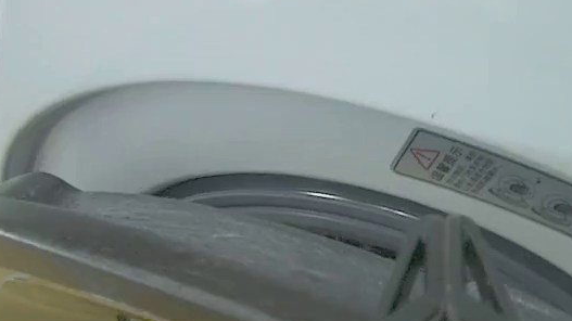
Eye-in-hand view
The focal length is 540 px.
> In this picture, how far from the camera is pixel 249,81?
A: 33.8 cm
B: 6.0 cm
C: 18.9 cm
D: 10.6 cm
C: 18.9 cm
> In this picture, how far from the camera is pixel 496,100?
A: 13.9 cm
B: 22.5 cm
A: 13.9 cm
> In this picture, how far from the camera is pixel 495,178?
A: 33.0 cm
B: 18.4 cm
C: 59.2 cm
B: 18.4 cm
